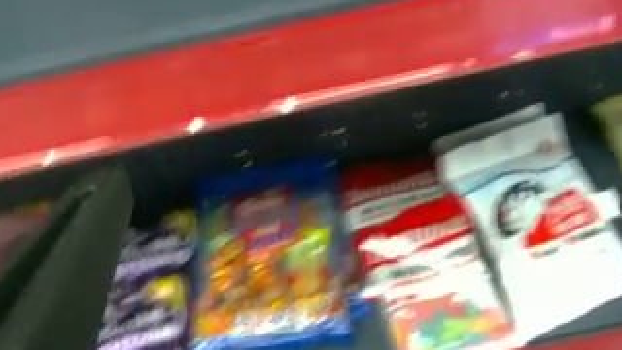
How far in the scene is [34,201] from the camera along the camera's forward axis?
2.635 ft

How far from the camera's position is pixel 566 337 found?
1.998ft

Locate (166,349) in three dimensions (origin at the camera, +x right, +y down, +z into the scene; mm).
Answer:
(-149, 181, 663)

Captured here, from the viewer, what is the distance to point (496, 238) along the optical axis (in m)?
0.654

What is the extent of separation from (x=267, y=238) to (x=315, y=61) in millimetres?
419

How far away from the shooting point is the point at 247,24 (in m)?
0.312

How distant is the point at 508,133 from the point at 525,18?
0.418 m

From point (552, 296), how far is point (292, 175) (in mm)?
316

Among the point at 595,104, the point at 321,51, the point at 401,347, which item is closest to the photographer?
the point at 321,51

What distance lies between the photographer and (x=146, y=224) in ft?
2.562

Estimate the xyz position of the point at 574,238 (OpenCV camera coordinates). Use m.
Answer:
(0.267, 0.065, 0.642)

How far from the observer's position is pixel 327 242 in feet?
2.287

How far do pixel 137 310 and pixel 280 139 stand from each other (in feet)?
0.827

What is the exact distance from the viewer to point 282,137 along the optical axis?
765mm

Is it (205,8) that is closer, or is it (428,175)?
(205,8)

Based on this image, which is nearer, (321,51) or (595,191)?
(321,51)

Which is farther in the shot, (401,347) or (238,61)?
(401,347)

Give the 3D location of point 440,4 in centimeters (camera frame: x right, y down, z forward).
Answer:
(6.0, -7.8, 30.3)

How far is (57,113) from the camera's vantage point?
321mm

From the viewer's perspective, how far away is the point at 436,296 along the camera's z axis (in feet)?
2.089

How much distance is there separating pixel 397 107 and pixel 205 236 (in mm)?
267

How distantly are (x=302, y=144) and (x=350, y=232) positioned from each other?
5.15 inches

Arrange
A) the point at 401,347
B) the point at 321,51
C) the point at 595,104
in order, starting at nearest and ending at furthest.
1. the point at 321,51
2. the point at 401,347
3. the point at 595,104
